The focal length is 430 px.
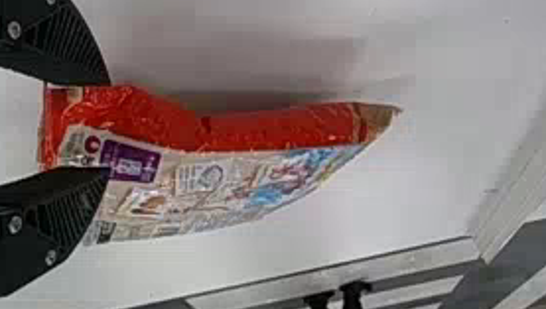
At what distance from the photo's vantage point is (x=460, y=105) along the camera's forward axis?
0.364 m

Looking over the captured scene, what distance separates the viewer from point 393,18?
0.272 meters

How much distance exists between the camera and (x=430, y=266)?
3514 mm

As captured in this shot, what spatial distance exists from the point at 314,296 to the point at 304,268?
10.338 feet

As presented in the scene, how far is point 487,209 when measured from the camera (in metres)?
0.561

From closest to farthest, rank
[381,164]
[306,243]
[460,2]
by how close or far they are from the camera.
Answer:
[460,2], [381,164], [306,243]

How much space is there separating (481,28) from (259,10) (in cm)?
15.7

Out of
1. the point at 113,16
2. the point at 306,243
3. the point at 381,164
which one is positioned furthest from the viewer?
the point at 306,243

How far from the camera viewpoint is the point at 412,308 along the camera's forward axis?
15.218 ft

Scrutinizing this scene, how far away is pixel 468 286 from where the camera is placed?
4288 millimetres

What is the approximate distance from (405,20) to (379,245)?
1.278ft

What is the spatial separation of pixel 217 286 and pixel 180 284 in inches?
2.36

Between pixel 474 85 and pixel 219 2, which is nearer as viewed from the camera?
pixel 219 2

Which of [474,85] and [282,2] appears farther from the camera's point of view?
[474,85]

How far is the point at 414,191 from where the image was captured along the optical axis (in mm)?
484

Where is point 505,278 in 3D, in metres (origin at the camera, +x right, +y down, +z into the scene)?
(2.190, 1.169, 4.304)

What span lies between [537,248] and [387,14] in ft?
13.310

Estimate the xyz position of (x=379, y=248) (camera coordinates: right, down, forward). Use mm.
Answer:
(145, 129, 613)

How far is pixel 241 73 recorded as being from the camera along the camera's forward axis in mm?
285

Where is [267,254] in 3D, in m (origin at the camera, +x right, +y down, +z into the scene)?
(-0.009, 0.127, 0.556)

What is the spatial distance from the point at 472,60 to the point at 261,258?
1.166ft

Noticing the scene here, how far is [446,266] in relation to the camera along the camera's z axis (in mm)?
3594
